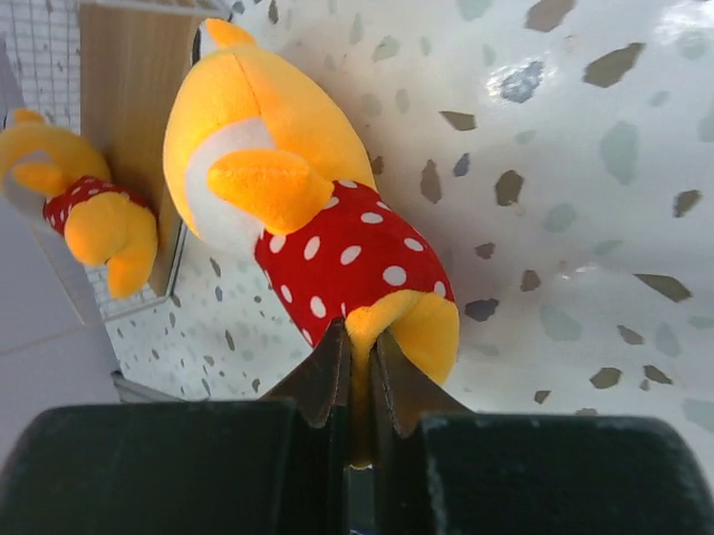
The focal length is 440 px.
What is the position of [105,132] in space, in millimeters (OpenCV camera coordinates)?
(-253, -139, 422)

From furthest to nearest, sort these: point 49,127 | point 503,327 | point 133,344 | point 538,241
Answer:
point 133,344 > point 49,127 > point 503,327 > point 538,241

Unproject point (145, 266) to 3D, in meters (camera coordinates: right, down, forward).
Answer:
(-0.198, -0.007, 0.392)

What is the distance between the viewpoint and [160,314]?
50.0 centimetres

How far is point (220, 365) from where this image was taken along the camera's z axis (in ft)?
1.42

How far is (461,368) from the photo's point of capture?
235 millimetres

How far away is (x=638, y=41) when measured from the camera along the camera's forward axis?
0.14 meters

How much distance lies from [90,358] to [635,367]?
29.47 inches

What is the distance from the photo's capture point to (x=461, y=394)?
0.24 metres

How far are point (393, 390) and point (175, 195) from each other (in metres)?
0.15

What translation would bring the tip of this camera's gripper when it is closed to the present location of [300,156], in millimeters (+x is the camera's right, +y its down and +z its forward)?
(-24, -64, 21)

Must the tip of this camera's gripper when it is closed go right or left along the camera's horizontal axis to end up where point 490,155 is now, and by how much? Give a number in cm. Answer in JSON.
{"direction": "right", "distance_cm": 5.5}

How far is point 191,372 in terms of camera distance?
0.49 meters

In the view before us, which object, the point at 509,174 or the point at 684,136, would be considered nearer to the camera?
the point at 684,136

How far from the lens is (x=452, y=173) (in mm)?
205

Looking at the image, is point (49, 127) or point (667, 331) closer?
point (667, 331)

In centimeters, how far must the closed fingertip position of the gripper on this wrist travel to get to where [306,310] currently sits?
2.1

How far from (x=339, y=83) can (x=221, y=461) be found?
0.23 metres

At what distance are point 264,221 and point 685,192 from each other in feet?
0.48

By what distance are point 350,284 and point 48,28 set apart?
545 millimetres

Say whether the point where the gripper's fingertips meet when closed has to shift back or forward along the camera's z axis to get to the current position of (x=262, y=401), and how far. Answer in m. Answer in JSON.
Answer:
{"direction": "back", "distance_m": 0.115}

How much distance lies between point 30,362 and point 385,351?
0.72m

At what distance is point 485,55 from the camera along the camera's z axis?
0.18 meters

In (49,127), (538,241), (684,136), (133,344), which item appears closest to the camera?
(684,136)

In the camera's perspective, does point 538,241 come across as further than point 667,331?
Yes

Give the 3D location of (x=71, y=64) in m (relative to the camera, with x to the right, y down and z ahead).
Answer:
(-0.312, -0.223, 0.459)

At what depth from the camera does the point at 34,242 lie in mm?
639
